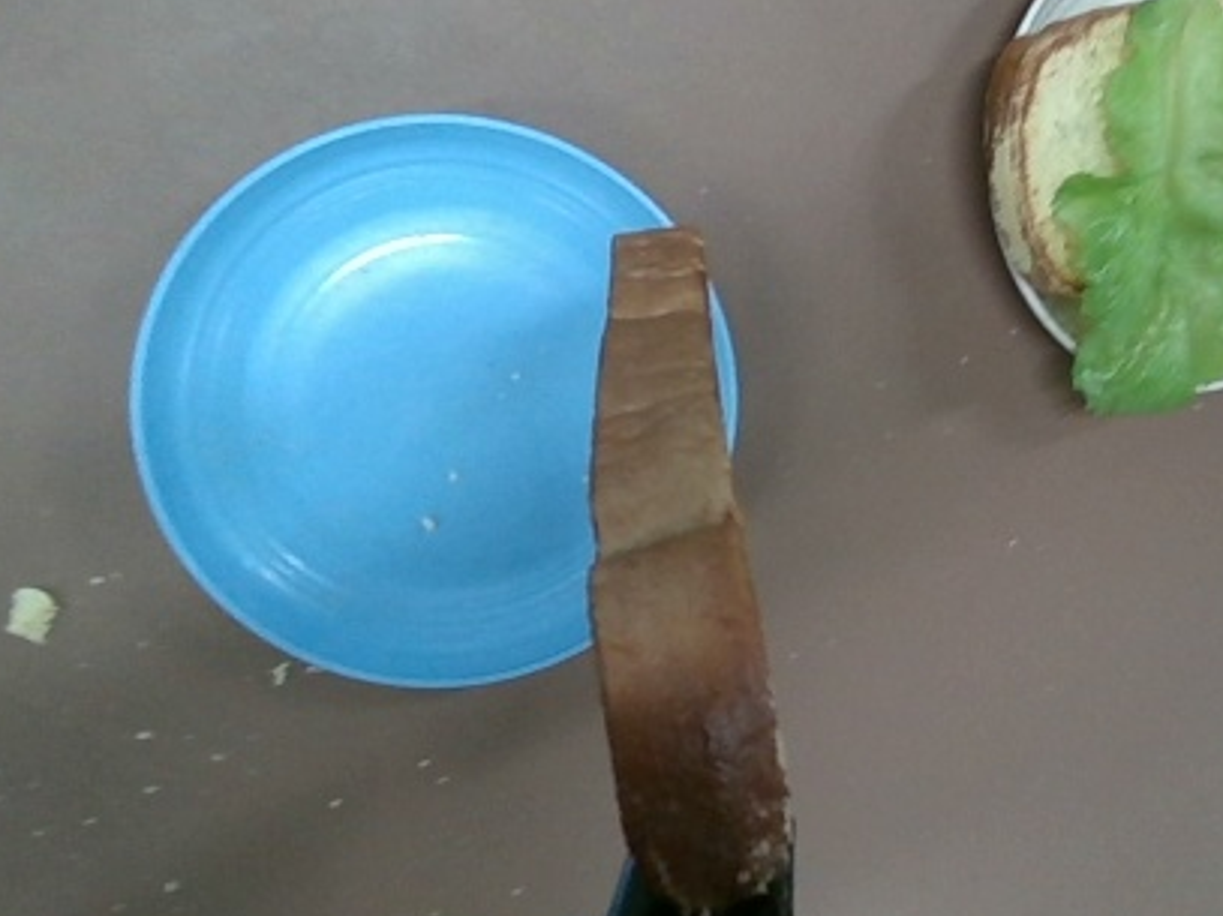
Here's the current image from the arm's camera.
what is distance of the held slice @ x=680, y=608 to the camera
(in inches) 4.5 in
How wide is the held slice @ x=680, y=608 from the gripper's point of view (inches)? 0.6 in
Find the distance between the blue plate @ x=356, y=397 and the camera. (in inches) 15.8 in
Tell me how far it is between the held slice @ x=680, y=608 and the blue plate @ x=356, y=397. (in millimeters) 321 mm
